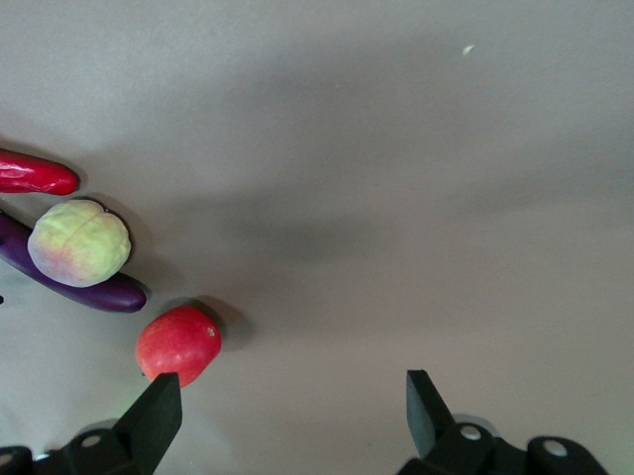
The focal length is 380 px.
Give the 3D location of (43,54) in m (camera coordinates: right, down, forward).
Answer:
(-0.209, -0.140, 0.288)

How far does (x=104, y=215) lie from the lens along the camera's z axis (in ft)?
1.117

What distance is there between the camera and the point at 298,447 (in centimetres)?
49.3

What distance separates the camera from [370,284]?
32.3cm

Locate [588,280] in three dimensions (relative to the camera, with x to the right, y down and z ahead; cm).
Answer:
(19.2, 3.0, 27.0)

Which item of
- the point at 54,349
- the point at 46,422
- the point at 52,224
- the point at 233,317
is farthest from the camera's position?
the point at 46,422

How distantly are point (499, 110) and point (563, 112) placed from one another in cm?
3.4

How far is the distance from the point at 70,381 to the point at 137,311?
0.249m

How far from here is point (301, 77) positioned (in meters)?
0.249

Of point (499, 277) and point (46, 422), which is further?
point (46, 422)

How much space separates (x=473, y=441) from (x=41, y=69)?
1.219 ft

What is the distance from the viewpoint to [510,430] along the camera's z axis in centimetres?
37.2

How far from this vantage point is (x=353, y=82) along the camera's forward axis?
0.242m

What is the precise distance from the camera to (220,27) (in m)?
0.245

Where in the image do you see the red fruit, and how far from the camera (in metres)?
(179, 342), 0.349 metres

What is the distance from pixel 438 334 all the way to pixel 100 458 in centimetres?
28.6

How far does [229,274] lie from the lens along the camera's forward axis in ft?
1.181

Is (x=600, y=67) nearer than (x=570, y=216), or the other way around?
(x=600, y=67)
